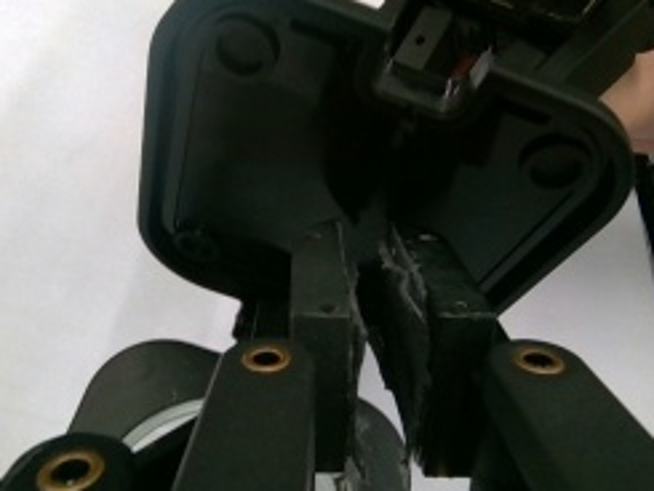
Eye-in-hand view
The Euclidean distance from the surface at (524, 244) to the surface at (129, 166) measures 19.2 centimetres.
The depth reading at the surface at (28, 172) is 23.2 centimetres.
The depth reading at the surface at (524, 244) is 10.0 centimetres.
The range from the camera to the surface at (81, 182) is 23.6 centimetres.
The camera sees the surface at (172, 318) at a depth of 21.7 centimetres.
